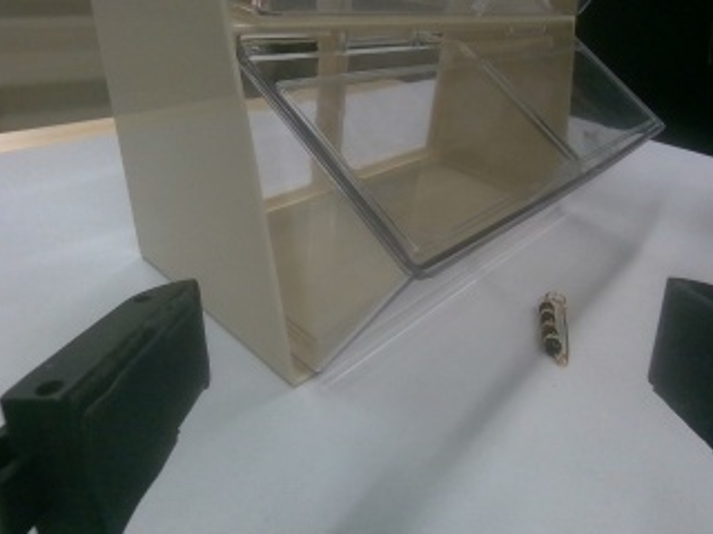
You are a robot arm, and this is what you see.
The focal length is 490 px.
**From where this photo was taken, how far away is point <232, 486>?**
About 16.4 cm from the camera.

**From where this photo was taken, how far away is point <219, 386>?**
About 19.9 cm from the camera.

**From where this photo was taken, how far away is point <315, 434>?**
About 18.2 cm from the camera.

